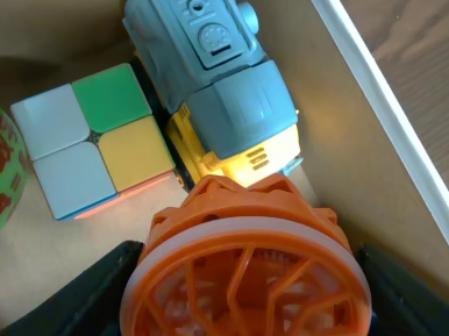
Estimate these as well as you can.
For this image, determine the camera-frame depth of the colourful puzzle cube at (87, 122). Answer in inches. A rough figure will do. Approx. 6 in
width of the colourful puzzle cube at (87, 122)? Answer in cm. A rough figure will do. Approx. 5 cm
